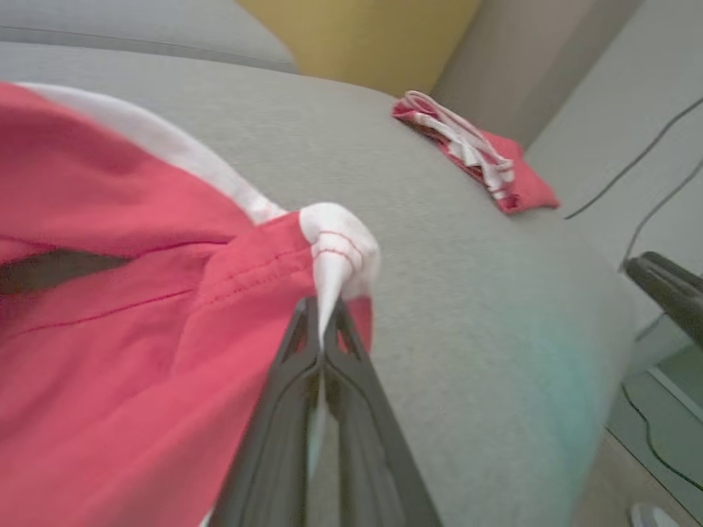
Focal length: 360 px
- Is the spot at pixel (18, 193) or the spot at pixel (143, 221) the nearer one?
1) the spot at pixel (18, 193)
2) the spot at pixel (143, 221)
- 1
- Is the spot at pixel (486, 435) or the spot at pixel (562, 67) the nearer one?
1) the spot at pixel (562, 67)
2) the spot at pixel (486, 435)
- 2
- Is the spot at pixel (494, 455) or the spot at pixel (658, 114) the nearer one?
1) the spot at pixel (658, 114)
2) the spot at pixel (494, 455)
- 2
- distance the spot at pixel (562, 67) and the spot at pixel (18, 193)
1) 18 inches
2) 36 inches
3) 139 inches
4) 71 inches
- 2
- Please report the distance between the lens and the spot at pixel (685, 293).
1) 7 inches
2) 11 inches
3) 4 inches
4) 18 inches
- 1
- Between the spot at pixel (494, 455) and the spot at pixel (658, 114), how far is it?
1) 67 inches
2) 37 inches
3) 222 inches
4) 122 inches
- 2
